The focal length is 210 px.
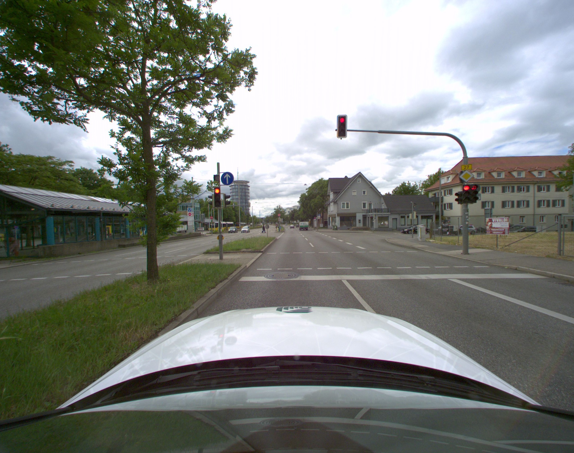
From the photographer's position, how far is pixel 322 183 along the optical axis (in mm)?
63238

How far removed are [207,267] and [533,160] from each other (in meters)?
66.8

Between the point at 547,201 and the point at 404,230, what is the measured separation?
101ft

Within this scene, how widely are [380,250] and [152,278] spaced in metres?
11.0

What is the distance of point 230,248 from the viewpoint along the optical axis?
12.1m

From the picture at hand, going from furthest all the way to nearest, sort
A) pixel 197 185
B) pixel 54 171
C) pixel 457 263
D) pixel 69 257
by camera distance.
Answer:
pixel 54 171
pixel 69 257
pixel 457 263
pixel 197 185

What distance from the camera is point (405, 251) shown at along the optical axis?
11814 mm

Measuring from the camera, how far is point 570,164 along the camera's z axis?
87.5 feet

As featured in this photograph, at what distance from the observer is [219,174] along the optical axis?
9490 mm

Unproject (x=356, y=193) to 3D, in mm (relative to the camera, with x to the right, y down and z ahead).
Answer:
(13785, -6515, 45231)

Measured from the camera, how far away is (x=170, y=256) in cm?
1123

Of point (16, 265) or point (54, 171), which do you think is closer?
point (16, 265)

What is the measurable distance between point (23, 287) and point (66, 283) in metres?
0.95

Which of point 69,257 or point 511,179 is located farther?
point 511,179

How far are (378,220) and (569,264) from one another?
130 feet

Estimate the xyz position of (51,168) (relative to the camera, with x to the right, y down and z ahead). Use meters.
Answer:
(-26.64, -6.21, 23.91)

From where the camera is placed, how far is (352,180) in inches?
1754

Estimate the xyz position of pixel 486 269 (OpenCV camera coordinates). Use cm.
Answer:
(632, 142, 693)

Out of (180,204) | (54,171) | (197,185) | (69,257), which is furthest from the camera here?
(54,171)

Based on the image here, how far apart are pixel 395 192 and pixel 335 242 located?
4251 centimetres

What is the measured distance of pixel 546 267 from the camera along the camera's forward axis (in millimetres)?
6626

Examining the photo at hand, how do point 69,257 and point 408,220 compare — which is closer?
point 69,257

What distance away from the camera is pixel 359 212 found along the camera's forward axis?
45.3m
